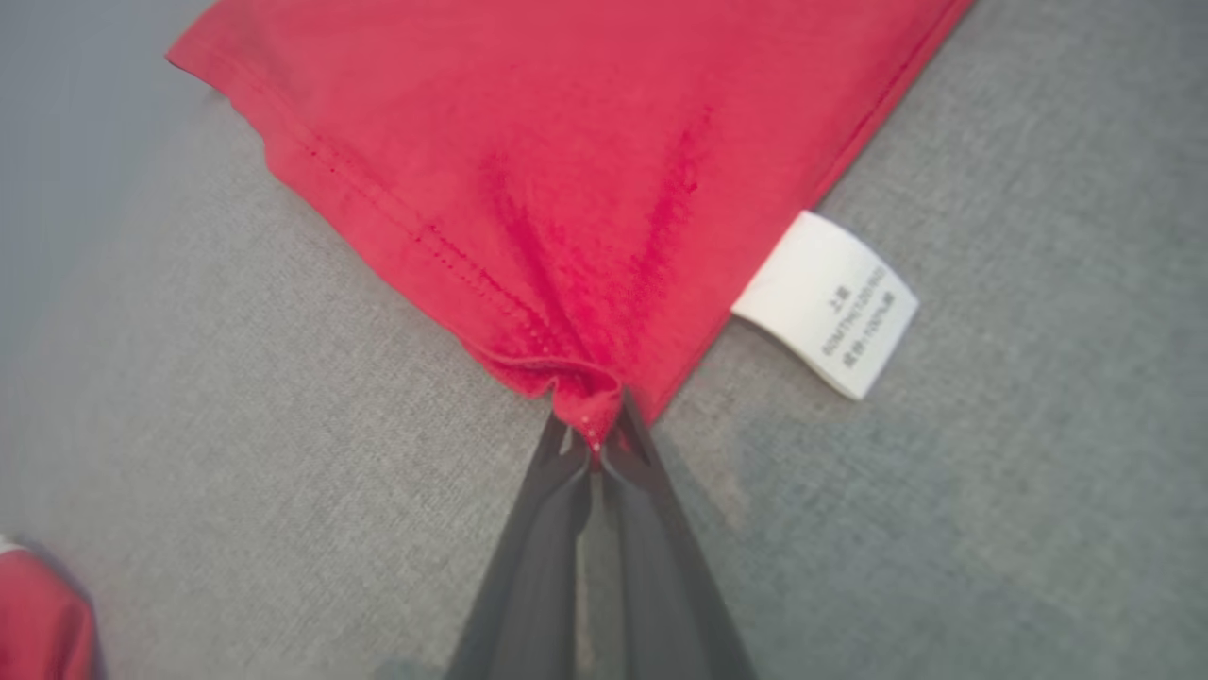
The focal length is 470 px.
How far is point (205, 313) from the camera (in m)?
0.161
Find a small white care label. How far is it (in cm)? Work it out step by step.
Pixel: (828, 298)
Opposite edges: (769, 256), (894, 349)
Size in the image = sqrt((894 - 769)^2 + (349 - 256)^2) = 156 px
True size ≈ 3.0 cm
Depth = focal length * true size / size in the image = 470 * 3.0 / 156 = 9.0 cm
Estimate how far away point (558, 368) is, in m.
0.101
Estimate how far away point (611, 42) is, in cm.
12.6
